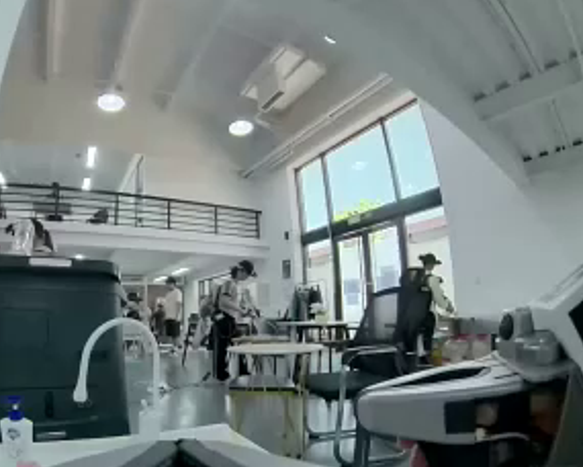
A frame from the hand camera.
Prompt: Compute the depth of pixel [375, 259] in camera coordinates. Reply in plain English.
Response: About 5.59 meters from the camera.

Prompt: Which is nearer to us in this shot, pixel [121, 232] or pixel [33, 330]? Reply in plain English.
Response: pixel [33, 330]

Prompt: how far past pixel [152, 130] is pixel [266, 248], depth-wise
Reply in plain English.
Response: That's about 1.34 meters.

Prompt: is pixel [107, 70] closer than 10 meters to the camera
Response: yes

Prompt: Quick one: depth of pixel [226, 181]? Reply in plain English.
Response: It's about 7.13 meters away.

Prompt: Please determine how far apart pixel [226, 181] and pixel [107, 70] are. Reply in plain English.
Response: That's roughly 3.47 meters.

